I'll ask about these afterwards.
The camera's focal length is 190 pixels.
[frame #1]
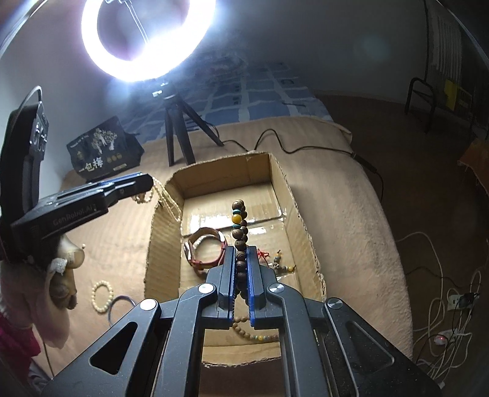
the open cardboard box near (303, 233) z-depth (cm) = 18.7
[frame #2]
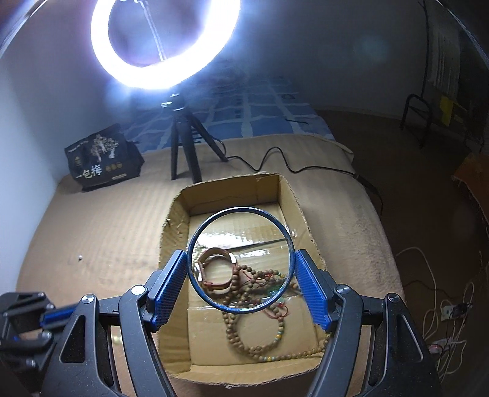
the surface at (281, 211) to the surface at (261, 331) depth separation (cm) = 11.6
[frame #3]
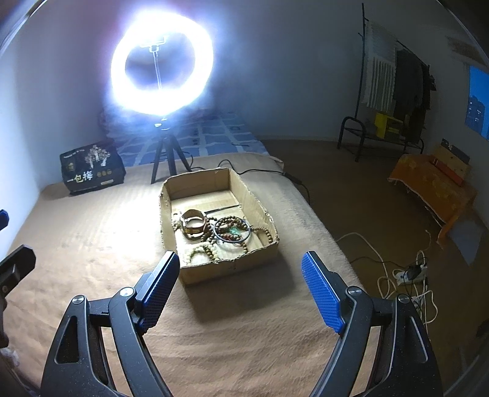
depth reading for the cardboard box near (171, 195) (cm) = 44.0
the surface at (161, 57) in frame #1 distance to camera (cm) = 20.3
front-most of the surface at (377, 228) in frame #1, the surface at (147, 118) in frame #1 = surface at (377, 228) in frame #1
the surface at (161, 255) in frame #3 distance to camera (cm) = 31.8
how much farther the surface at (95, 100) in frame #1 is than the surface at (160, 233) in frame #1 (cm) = 40.8
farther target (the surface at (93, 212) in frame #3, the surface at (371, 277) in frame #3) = surface at (371, 277) in frame #3
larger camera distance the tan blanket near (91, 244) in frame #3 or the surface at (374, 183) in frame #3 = surface at (374, 183) in frame #3
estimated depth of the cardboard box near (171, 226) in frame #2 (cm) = 25.1
